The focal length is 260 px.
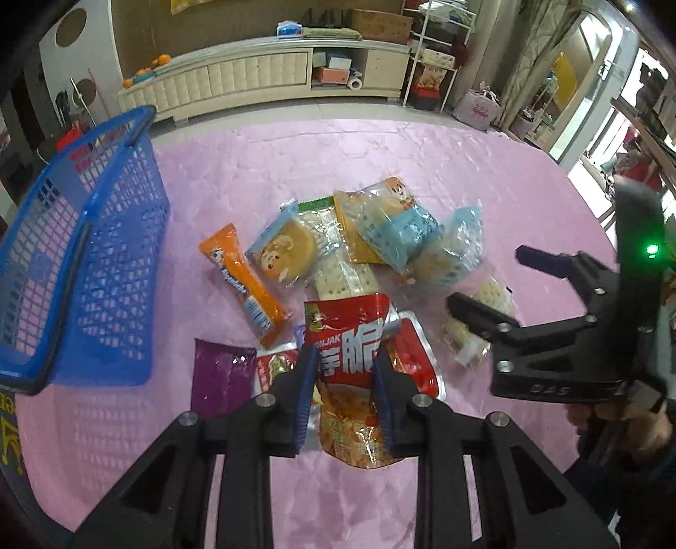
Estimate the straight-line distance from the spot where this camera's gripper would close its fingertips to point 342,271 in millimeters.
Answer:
94

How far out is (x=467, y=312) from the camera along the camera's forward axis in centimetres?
13.5

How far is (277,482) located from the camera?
0.141 meters

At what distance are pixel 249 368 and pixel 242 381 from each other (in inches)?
0.45

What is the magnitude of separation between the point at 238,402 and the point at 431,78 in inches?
67.86

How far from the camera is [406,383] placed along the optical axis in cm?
8.7

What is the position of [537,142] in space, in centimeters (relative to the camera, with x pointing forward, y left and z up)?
(168.3, -188.0, 138.8)

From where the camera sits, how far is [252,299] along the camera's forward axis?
0.184 meters

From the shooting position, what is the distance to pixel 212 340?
187mm

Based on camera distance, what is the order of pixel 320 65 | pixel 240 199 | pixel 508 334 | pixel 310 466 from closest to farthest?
pixel 508 334, pixel 310 466, pixel 240 199, pixel 320 65

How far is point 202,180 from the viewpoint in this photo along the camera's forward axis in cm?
26.9

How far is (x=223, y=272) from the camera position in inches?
7.50

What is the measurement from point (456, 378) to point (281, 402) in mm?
167

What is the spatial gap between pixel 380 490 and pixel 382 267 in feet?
0.620

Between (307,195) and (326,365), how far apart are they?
208 millimetres

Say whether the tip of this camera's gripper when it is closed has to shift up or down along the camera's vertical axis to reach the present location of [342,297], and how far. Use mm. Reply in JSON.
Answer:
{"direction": "up", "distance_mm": 26}

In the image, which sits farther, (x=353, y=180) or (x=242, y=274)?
(x=353, y=180)

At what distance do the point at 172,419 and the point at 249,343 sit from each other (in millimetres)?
93

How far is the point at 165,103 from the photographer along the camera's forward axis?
884 millimetres

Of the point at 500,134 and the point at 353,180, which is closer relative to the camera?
the point at 353,180

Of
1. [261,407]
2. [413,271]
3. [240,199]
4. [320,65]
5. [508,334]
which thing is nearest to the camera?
[261,407]

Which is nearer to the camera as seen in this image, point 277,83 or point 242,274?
point 242,274

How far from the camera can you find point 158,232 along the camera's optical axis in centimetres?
21.7

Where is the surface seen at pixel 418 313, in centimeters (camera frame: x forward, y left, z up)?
(21.6, -6.5, -2.4)

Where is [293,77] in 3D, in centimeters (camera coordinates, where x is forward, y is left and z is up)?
(102.8, 26.1, 111.1)

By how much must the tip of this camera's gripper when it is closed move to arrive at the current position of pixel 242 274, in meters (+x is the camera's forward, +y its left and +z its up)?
(0.059, 0.077, 0.044)

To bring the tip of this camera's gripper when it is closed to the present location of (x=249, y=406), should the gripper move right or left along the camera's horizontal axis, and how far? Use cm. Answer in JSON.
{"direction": "left", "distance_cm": 2.9}
